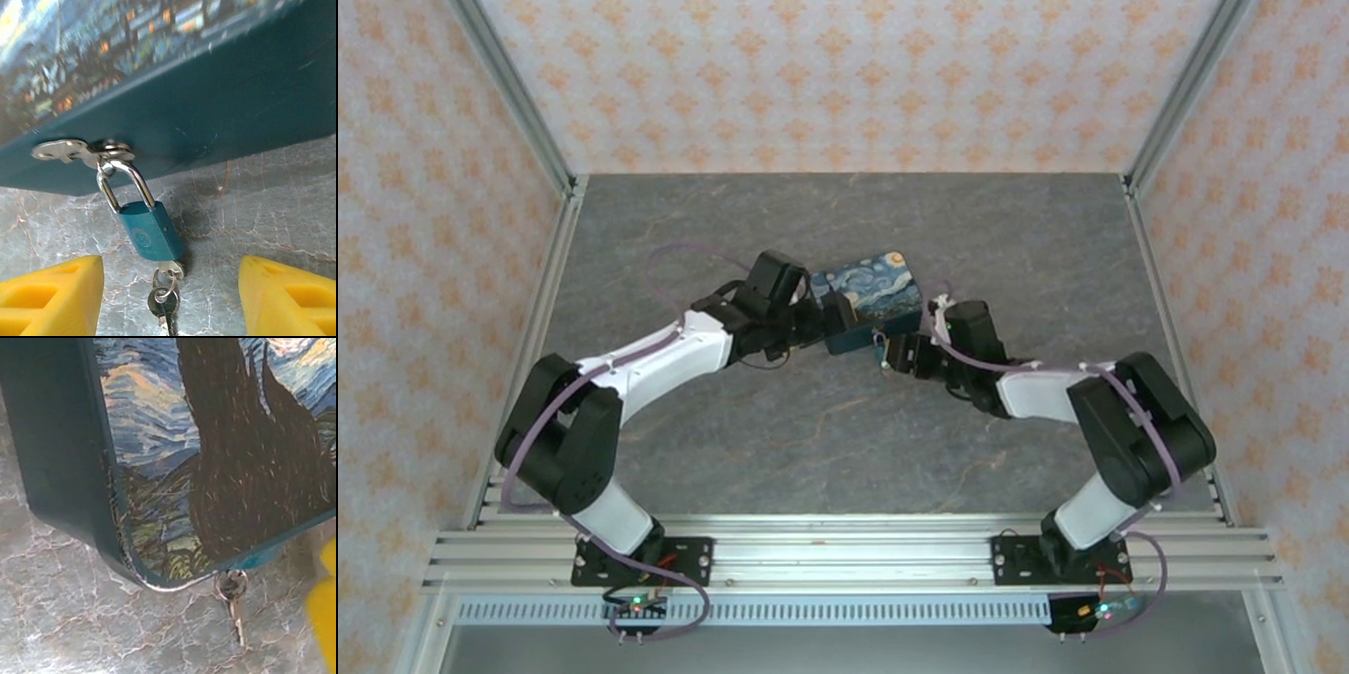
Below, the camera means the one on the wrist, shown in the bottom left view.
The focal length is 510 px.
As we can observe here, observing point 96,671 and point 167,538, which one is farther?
point 96,671

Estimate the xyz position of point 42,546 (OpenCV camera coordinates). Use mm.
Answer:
(-45, 14, 182)

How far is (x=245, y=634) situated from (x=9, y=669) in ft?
0.36

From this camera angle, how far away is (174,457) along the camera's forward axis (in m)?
0.12

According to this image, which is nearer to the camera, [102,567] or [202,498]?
[202,498]

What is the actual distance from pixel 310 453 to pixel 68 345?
74mm

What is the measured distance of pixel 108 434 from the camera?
0.352ft

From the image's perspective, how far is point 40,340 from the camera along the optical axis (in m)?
0.12

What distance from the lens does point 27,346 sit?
0.422 ft

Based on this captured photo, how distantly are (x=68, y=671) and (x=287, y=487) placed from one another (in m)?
0.11

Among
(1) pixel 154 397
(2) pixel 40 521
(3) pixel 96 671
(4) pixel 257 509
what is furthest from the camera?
(3) pixel 96 671

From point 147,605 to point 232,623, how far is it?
0.157 feet

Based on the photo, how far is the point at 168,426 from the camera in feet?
0.38

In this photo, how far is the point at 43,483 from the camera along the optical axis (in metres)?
0.15

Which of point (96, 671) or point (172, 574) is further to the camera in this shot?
point (96, 671)

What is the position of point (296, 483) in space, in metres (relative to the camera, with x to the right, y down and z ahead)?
(0.035, -0.006, 0.141)

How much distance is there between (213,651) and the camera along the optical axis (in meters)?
0.23

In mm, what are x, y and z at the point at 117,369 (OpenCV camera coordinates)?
(-11, -29, 106)

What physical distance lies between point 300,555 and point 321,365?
13.6 centimetres

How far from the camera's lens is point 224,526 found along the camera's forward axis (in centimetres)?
12.9

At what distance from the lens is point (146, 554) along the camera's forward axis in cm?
11.7

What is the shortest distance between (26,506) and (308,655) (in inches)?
6.76

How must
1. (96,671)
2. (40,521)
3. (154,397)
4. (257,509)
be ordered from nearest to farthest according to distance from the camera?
1. (154,397)
2. (257,509)
3. (40,521)
4. (96,671)
